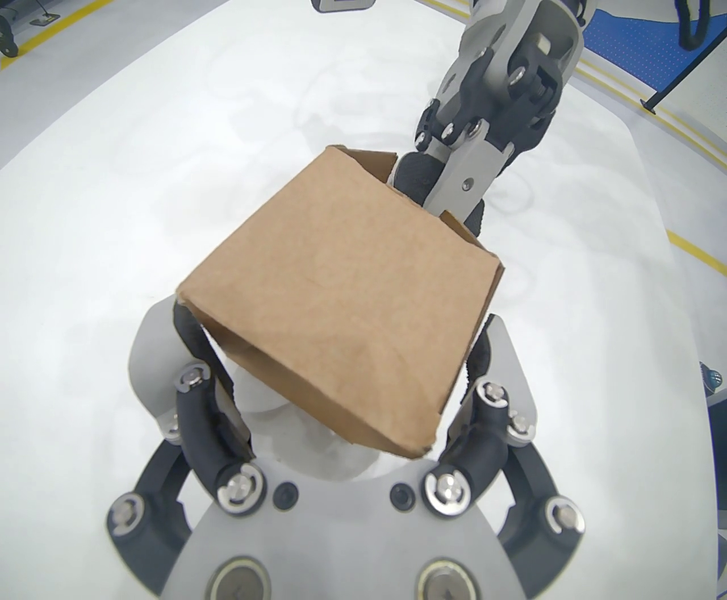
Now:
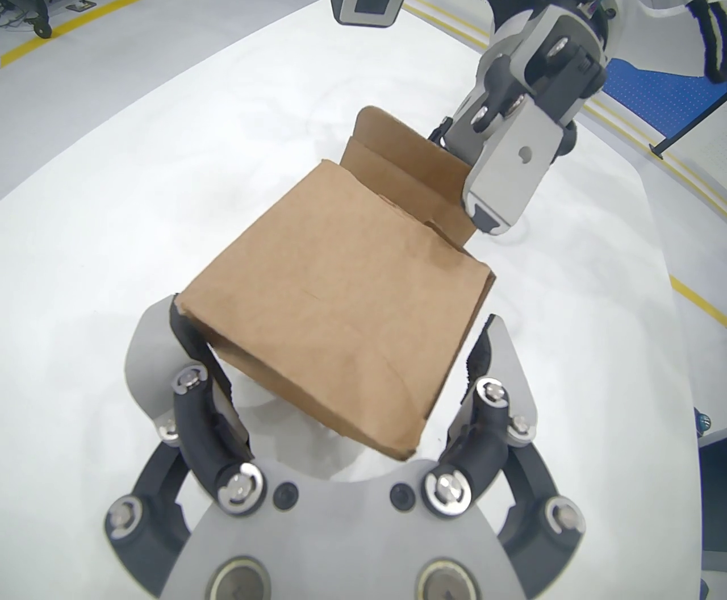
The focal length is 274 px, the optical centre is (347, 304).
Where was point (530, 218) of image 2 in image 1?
[527, 183]
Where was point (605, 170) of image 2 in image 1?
[599, 128]
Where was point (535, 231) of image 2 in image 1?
[534, 196]
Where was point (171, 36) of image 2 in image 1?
[145, 43]
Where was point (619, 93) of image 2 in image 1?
[605, 49]
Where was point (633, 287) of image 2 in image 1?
[638, 244]
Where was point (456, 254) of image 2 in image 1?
moved
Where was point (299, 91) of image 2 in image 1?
[279, 78]
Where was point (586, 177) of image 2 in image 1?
[581, 137]
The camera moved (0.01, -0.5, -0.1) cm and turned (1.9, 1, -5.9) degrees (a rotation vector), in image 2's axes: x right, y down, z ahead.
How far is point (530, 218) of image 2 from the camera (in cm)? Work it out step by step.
In image 1: (527, 183)
Lens distortion: small
Corrected for the turn = (527, 183) rotated by (-1.9, -1, 5.9) degrees = (529, 213)
Shift in y = 213 - 218 = -5 px, too small to triangulate
Depth ≈ 28.2 cm
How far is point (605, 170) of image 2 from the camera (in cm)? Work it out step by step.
In image 1: (599, 128)
Lens distortion: too large to triangulate
Depth ≈ 39.7 cm
